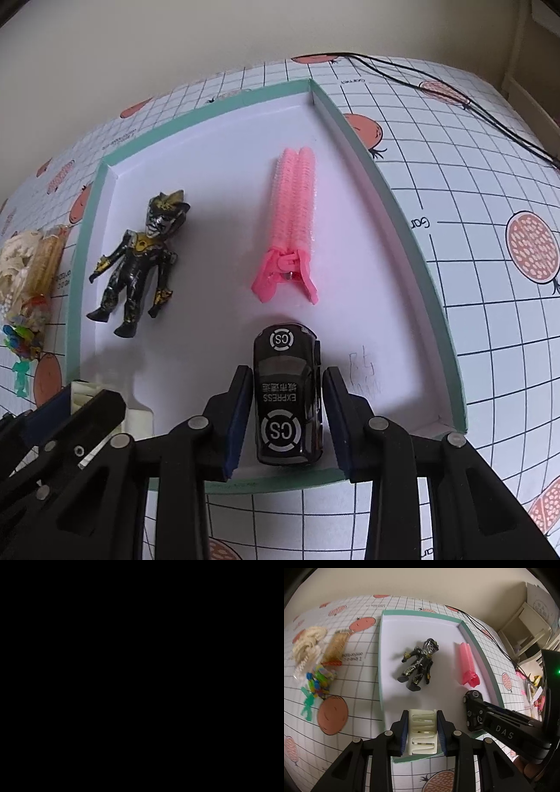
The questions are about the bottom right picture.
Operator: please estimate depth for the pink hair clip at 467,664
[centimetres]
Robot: Approximately 20 cm.
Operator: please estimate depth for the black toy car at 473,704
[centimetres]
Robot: Approximately 16 cm.
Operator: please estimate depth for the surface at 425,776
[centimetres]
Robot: Approximately 12 cm.
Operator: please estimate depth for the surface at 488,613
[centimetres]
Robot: Approximately 37 cm.
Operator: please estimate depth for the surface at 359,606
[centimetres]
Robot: Approximately 23 cm.
